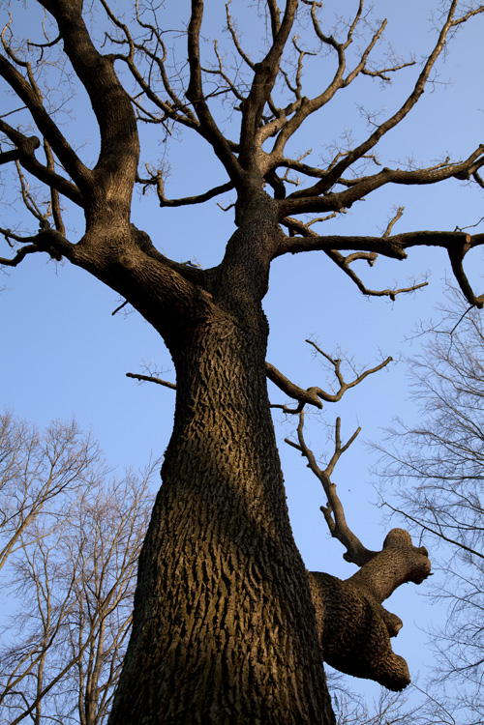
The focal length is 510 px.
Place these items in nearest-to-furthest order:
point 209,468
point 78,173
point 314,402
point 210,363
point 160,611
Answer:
point 160,611, point 209,468, point 210,363, point 78,173, point 314,402

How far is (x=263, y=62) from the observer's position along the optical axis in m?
5.07

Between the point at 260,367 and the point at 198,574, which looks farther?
the point at 260,367

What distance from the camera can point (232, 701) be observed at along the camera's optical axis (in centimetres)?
136

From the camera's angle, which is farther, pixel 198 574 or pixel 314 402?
pixel 314 402

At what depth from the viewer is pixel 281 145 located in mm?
5793

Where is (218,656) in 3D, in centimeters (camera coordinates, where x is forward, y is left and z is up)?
(149, 7, -86)

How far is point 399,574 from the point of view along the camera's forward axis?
3152 millimetres

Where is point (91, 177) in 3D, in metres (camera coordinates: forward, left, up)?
(3.51, 1.04, 1.28)

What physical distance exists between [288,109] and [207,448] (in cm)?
553

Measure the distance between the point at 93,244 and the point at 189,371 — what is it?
1.02m

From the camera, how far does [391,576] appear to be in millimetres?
3086

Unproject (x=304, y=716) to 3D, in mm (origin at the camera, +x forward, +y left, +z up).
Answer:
(1399, -172, -977)

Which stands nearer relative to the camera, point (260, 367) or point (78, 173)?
point (260, 367)

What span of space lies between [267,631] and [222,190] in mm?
4976

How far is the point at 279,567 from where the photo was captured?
1868 mm

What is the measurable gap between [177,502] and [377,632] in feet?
4.47

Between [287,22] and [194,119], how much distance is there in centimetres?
143

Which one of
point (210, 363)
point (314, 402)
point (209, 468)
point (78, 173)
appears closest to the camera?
point (209, 468)

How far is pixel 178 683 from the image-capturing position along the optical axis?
1.42m

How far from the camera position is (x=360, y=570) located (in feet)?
10.2

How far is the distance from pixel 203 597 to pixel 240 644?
7.8 inches

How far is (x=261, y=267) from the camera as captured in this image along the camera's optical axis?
12.0ft
